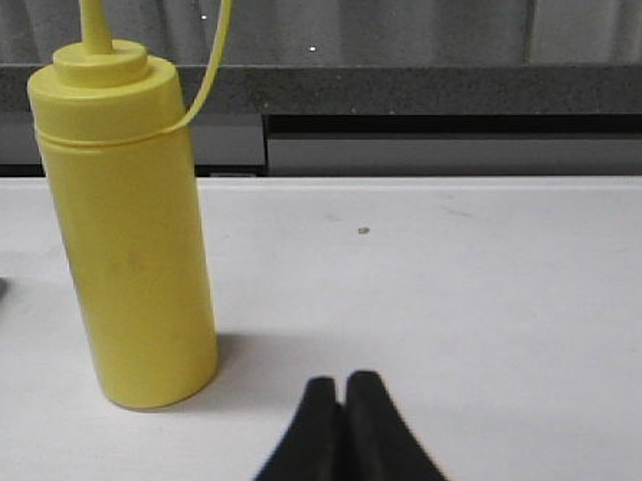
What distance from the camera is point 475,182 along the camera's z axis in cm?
57.6

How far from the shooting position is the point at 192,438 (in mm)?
342

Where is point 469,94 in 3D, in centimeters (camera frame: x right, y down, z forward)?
(11.5, -11.2, 54.2)

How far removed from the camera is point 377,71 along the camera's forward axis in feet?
1.77

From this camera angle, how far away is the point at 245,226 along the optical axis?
1.722ft

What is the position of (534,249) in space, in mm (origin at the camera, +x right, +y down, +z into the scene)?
(147, 6, 482)

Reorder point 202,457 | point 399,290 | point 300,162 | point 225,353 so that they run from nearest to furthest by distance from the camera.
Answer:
point 202,457, point 225,353, point 399,290, point 300,162

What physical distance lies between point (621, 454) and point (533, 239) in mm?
196

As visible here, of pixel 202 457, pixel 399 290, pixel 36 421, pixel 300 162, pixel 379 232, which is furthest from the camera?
pixel 300 162

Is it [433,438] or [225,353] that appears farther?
[225,353]

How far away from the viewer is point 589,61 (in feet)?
1.76

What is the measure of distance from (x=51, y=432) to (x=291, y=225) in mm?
231

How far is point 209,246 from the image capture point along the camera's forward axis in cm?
50.1

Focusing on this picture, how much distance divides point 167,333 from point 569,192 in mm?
355

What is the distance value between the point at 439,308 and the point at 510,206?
0.485ft

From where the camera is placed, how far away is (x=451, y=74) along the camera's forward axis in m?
0.54

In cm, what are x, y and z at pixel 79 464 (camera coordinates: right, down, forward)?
(-11.0, 10.3, 33.2)

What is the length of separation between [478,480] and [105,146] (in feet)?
0.70

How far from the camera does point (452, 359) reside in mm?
386

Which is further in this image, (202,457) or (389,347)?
(389,347)

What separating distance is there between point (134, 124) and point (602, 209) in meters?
0.37

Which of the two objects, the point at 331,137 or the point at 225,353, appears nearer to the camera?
the point at 225,353

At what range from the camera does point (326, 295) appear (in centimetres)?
44.4
